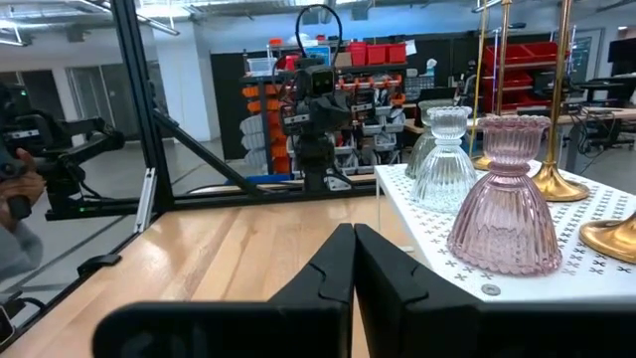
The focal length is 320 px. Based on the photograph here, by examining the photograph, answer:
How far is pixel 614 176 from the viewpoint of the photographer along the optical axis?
10.147ft

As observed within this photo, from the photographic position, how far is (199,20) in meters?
4.636

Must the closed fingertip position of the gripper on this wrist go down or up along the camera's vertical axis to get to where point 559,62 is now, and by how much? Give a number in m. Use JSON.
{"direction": "up", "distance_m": 0.128}

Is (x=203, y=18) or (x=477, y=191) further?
(x=203, y=18)

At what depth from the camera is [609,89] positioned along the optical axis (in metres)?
3.828

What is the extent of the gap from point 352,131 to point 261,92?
0.891 meters

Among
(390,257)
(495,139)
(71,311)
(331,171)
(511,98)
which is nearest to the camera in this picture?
(390,257)

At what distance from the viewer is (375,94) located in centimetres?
226.9

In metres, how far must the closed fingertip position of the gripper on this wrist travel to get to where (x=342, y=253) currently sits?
0.029

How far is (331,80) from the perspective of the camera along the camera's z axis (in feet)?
1.925

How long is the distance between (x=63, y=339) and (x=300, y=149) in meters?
0.508

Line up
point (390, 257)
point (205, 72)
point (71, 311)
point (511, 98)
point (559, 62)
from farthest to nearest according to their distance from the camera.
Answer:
point (205, 72)
point (511, 98)
point (71, 311)
point (559, 62)
point (390, 257)

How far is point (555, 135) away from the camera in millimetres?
305

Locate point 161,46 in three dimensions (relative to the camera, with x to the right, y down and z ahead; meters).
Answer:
(-2.352, -1.999, 4.709)

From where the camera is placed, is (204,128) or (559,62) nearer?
(559,62)

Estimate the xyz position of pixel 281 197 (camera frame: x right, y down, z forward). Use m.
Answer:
(-0.089, 0.039, 0.751)

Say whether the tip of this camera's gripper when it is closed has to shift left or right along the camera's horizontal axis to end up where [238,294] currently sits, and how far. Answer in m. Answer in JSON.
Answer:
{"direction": "left", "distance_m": 0.119}

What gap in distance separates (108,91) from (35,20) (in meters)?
1.218

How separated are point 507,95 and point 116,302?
4873 mm

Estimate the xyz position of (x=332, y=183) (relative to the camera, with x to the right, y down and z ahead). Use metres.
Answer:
(0.031, 0.006, 0.778)

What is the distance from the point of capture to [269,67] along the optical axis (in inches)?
110.41

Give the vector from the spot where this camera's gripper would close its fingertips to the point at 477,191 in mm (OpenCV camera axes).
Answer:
(94, -12, 101)

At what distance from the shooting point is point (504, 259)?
0.193 metres

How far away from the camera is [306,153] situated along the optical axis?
2.398 feet

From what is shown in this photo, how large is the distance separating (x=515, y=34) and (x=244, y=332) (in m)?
5.824

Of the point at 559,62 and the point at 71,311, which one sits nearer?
the point at 559,62

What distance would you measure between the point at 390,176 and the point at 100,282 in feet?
1.489
